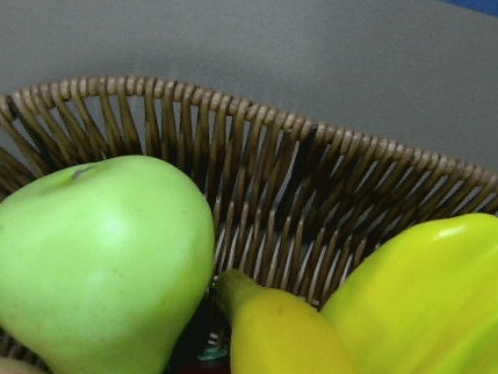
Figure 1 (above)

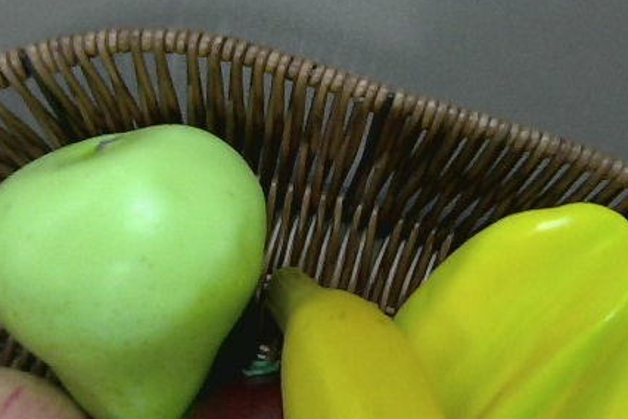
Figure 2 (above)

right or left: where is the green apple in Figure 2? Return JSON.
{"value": "left"}
